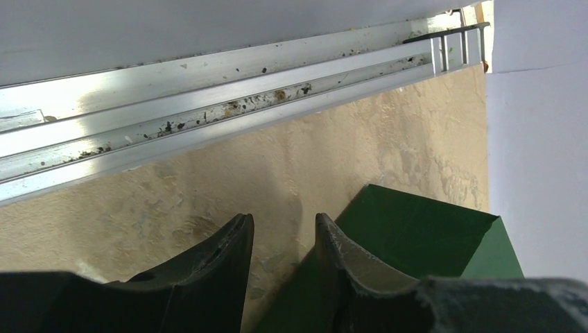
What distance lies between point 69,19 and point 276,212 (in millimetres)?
135

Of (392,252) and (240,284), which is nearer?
(240,284)

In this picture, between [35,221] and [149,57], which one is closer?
[35,221]

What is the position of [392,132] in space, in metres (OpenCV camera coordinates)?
(0.065, -0.026, 0.208)

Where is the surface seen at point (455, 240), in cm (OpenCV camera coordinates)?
(7.6, 3.4, 14.4)

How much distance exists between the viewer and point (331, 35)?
0.217 metres

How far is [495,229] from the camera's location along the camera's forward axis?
0.462 feet

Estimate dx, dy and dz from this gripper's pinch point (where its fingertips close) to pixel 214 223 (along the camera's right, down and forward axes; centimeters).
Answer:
(-3.5, 0.4, 0.4)

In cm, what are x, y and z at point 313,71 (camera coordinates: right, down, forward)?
(1.0, -6.4, 19.3)

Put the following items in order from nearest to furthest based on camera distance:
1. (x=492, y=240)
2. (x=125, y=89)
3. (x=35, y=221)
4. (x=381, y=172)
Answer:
(x=35, y=221), (x=492, y=240), (x=125, y=89), (x=381, y=172)

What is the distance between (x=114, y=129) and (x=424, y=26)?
0.838 feet

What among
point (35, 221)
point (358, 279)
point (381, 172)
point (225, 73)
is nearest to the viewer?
point (358, 279)

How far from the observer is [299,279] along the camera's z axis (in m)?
0.178

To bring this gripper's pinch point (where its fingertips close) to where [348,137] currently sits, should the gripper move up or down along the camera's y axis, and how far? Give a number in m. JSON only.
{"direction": "up", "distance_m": 0.044}

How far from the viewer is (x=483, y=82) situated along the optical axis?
0.256m

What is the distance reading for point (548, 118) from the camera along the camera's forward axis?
252 millimetres

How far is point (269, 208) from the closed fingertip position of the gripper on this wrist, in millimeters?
21

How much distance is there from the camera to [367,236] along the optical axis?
0.561 ft

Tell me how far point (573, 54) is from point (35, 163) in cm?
35.3

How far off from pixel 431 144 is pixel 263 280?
16.1 cm

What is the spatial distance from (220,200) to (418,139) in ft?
0.501

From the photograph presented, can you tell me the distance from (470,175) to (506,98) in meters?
0.081

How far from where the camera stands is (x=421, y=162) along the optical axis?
0.229 meters

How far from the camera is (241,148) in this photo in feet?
0.506

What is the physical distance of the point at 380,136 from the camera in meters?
0.203

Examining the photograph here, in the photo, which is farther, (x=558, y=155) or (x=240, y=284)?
(x=558, y=155)

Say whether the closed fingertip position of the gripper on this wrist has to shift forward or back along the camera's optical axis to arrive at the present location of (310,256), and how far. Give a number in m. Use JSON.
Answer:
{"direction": "forward", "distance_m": 0.038}
